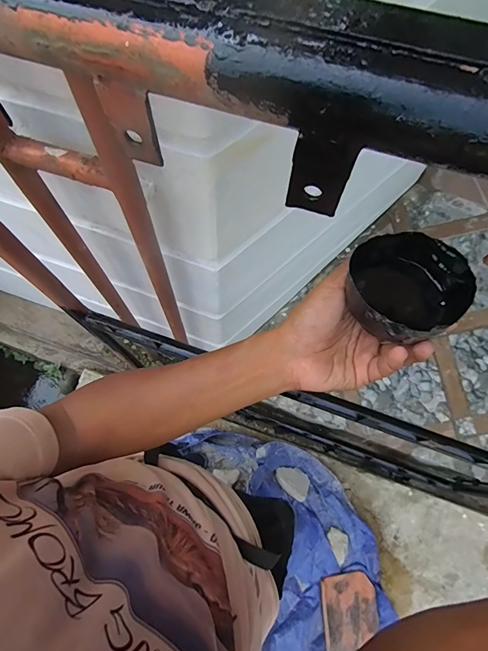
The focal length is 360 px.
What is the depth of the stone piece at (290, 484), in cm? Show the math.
Edges: (275, 470), (306, 497)
Real size ≈ 14.9 cm
Size in pixels = sqrt((306 - 275)^2 + (497 - 470)^2) = 41 px
Distance = focal length * real size / size in pixels = 360 * 14.9 / 41 = 130.8 cm
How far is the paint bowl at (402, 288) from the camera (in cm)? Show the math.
Edges: (344, 288), (477, 288)
Real size ≈ 10.4 cm
Size in pixels = 477 - 344 = 133 px
Distance = focal length * real size / size in pixels = 360 * 10.4 / 133 = 28.2 cm
